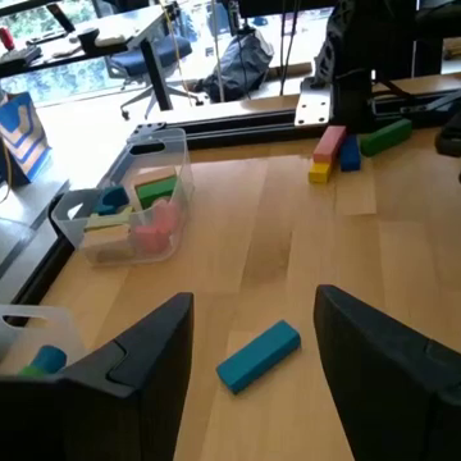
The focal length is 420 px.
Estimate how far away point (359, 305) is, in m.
0.091
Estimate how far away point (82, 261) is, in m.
0.536
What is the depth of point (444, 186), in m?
0.477
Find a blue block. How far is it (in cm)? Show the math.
Position in the image: (258, 355)
Opposite edges: (222, 383), (295, 329)
Apparent size = √((295 − 222)² + (383 − 329)²) = 91 px
Physical size ≈ 7.9 cm
Distance = focal length × physical size / apparent size = 420 × 7.9 / 91 = 36.5 cm
